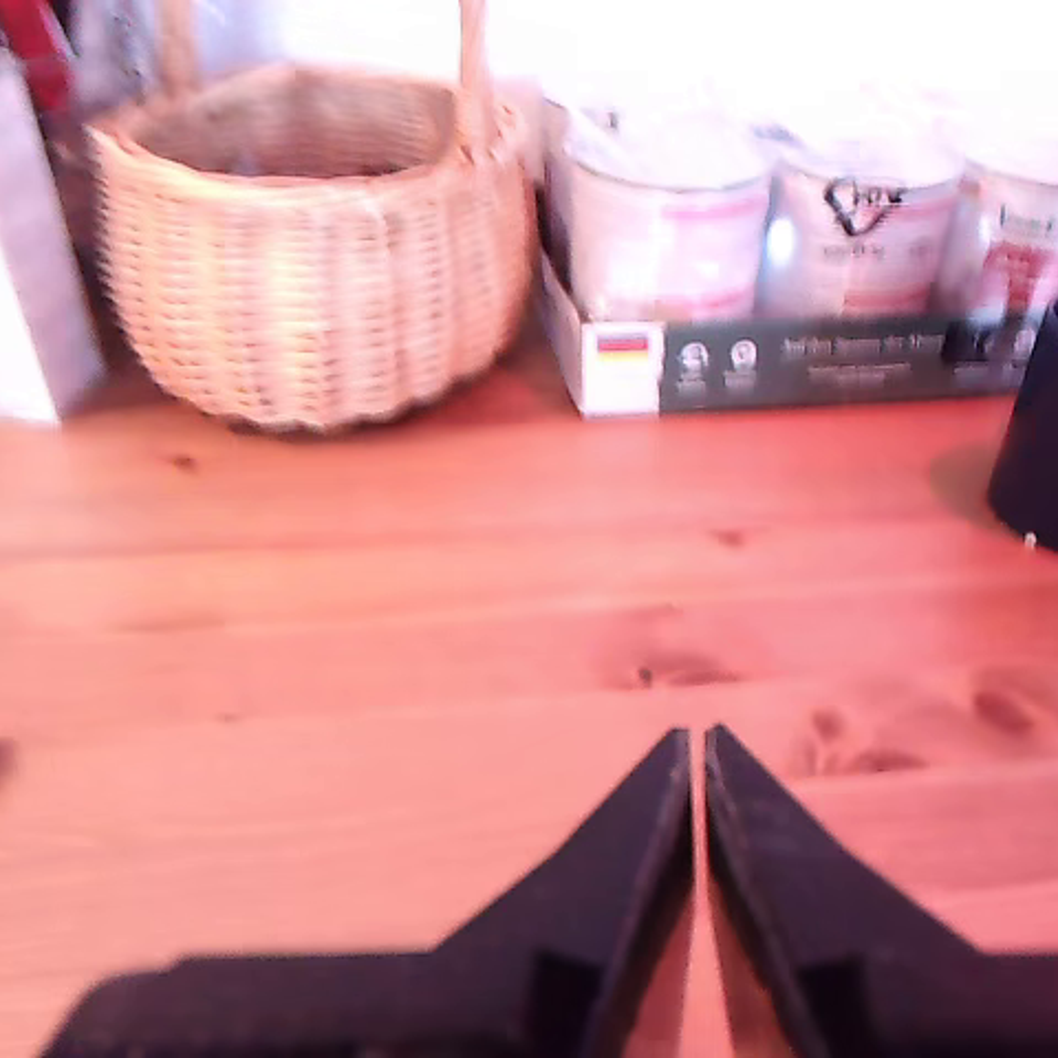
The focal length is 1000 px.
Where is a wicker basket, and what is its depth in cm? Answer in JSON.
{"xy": [322, 292], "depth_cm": 43.3}
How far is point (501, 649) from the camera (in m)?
0.38
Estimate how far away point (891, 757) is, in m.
0.35
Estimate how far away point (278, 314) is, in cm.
43.5
